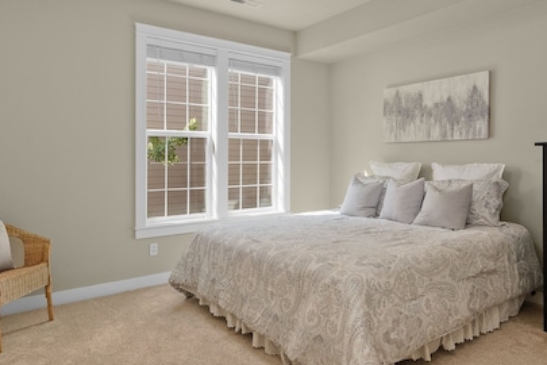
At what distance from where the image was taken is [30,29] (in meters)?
3.57

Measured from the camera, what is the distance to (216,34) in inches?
176

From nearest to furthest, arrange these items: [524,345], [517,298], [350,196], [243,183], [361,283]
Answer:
1. [361,283]
2. [524,345]
3. [517,298]
4. [350,196]
5. [243,183]

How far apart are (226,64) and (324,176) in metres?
1.84

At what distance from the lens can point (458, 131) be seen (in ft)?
12.6

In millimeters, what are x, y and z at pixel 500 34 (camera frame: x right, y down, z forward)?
(1976, -1288, 3487)

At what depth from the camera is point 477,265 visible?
270cm

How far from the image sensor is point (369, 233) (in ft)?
10.1

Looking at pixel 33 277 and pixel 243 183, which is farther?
pixel 243 183

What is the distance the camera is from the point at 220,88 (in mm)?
4544

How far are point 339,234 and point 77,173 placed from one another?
7.56ft

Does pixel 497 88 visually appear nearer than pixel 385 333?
No

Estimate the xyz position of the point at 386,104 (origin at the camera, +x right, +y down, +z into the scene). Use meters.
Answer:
(1.25, -0.85, 4.55)

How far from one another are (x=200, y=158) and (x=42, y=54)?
1.63 meters

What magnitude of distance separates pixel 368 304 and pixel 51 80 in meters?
3.11

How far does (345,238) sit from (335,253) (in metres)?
0.41

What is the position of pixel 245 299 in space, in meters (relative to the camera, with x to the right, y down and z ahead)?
(-0.17, 0.76, 2.84)

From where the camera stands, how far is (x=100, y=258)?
3.95 metres

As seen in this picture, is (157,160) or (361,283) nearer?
(361,283)

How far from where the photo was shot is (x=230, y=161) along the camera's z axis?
4.78m

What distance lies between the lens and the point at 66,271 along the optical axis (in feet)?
12.5

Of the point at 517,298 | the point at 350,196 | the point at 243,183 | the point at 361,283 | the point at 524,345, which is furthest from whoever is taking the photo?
the point at 243,183

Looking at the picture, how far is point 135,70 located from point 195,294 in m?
2.08
